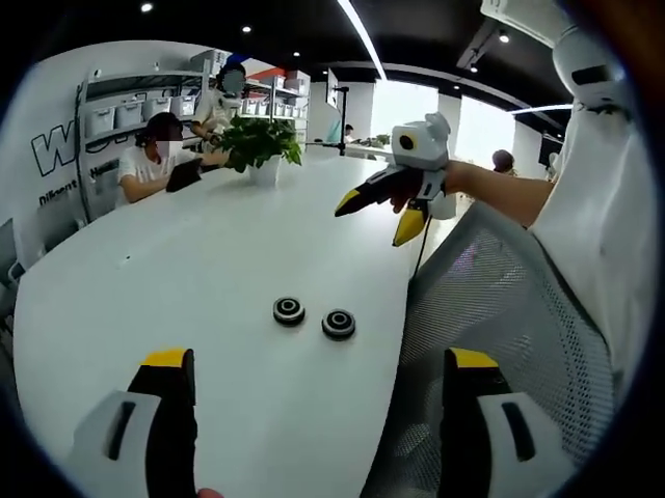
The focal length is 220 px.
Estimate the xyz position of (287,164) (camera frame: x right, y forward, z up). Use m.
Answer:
(-0.261, 1.317, 0.564)

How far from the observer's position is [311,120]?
521.5 cm

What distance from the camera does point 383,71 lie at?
377.7 centimetres

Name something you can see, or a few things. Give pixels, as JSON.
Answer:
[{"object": "grey mesh chair", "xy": [499, 310]}]

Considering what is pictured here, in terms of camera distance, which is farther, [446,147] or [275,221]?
[275,221]

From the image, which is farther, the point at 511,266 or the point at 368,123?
the point at 368,123

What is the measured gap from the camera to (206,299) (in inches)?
11.85

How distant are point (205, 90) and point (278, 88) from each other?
1821mm

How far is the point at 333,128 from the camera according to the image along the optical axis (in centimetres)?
197.9

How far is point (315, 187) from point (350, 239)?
445 millimetres

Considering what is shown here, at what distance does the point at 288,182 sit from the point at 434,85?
5672 millimetres

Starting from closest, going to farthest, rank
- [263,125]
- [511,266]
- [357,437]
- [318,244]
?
[357,437], [511,266], [318,244], [263,125]

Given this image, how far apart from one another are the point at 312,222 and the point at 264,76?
4501mm

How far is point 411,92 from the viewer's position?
164.52 inches

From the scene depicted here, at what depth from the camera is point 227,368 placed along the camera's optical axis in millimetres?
211

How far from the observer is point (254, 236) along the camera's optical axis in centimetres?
48.3

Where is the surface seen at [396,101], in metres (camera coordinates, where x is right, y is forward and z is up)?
(1.754, 4.437, 3.864)

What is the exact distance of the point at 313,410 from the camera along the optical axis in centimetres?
18.2
